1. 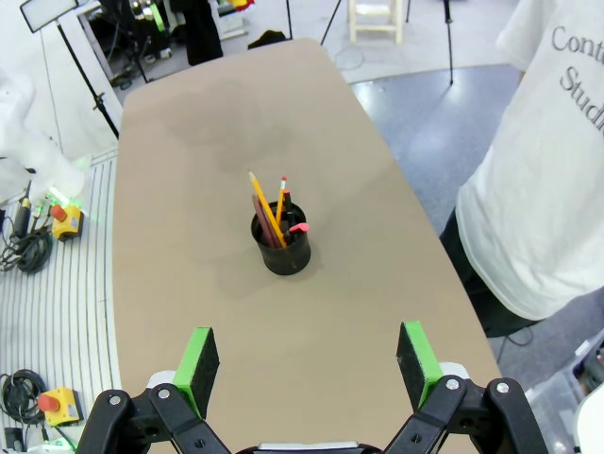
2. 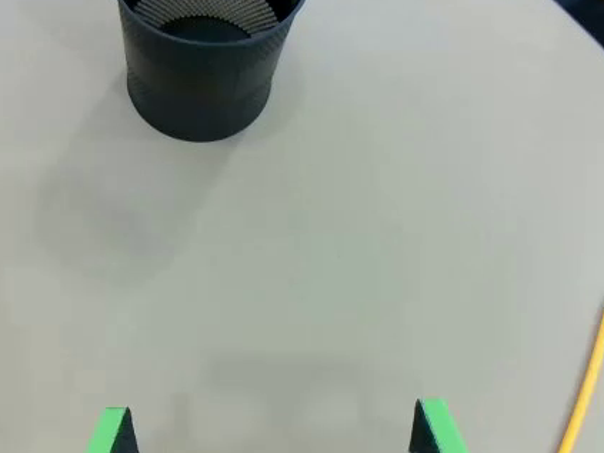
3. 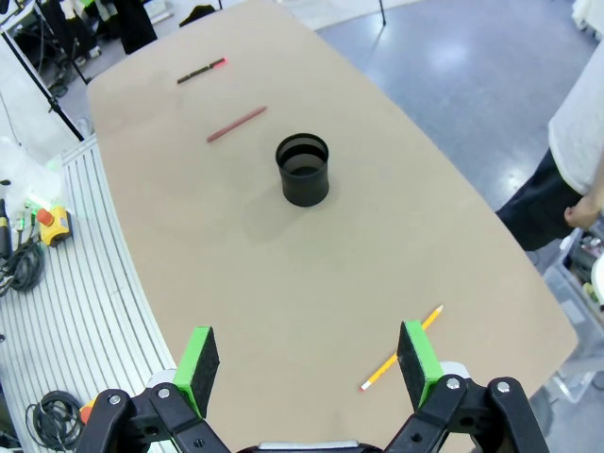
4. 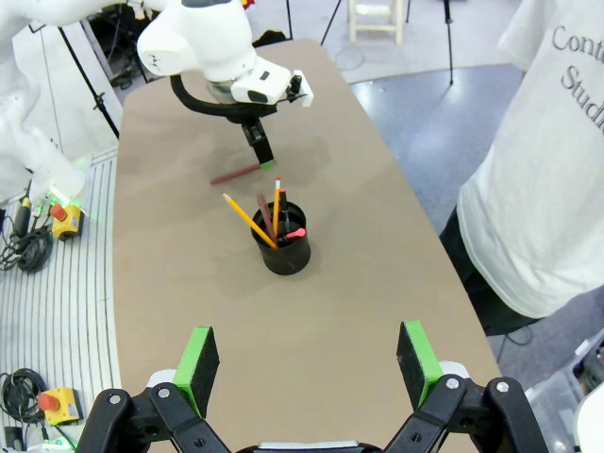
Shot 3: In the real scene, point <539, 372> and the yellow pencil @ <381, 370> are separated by 28.1 cm, point to point.
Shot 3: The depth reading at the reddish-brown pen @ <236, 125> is 67.0 cm.
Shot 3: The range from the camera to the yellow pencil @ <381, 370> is 47.0 cm.
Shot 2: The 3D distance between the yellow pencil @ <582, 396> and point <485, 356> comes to 8.3 cm.
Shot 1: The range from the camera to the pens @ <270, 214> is 49.5 cm.
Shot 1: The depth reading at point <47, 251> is 79.3 cm.
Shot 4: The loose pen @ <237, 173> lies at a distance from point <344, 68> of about 204.6 cm.
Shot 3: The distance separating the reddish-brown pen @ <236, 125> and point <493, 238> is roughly 54.1 cm.
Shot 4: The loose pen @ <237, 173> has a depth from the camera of 68.1 cm.
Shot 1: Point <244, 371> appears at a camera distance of 49.6 cm.
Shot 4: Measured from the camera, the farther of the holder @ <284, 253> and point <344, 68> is point <344, 68>.
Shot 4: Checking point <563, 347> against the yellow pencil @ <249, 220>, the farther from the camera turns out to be point <563, 347>.
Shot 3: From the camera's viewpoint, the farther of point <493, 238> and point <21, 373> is point <21, 373>.
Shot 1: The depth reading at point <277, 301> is 54.6 cm.
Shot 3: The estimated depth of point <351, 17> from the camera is 224.1 cm.
